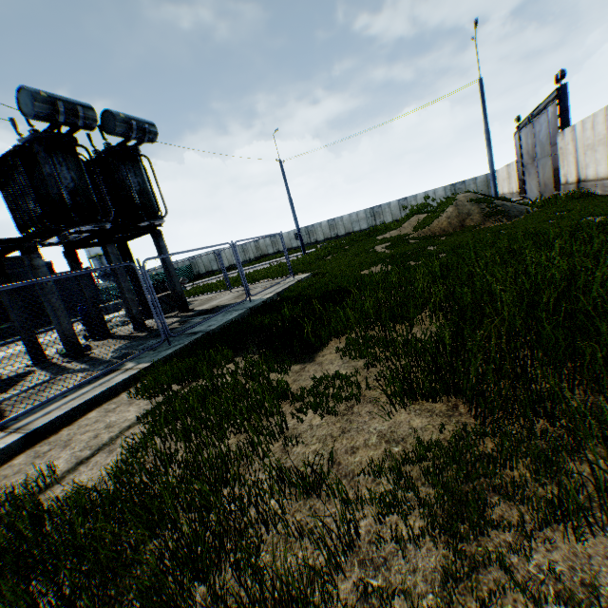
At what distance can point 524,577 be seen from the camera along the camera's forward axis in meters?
1.48

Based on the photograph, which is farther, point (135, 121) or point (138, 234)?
point (138, 234)

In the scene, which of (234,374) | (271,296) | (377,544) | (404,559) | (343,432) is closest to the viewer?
(404,559)

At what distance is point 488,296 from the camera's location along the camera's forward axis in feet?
14.2

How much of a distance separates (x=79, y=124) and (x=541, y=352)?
12656 mm

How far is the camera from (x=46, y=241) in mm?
10242

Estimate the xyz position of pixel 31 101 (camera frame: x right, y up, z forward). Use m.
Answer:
(-7.46, 5.56, 8.33)

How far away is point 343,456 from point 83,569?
1.98 meters

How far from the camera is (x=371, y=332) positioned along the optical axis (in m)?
5.26

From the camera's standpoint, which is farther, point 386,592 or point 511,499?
point 511,499

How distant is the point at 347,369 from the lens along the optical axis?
4.14 metres

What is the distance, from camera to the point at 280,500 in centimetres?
231

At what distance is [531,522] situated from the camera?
67.3 inches

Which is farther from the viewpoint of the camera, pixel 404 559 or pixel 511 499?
pixel 511 499

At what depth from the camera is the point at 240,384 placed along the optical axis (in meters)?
4.19

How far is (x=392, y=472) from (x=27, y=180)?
1222 centimetres

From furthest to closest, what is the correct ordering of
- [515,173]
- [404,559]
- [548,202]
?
[515,173]
[548,202]
[404,559]

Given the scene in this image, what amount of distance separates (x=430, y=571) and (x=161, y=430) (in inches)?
127

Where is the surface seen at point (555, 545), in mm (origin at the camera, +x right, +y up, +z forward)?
(1300, -1250, 1572)

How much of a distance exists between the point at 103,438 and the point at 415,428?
3.99m

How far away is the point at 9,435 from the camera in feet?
15.0

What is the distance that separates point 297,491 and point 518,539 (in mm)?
1418

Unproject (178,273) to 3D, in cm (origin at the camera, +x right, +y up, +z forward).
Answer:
(-1801, 442, 4350)
